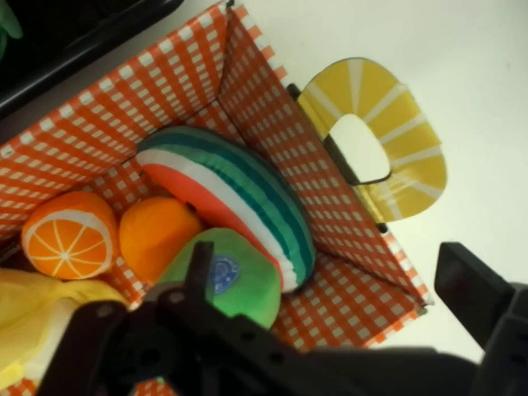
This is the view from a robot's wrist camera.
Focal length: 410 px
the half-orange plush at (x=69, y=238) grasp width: 54 mm.
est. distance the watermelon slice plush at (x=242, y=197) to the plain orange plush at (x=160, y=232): 52 mm.
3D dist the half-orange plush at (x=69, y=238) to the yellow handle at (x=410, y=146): 185 mm.
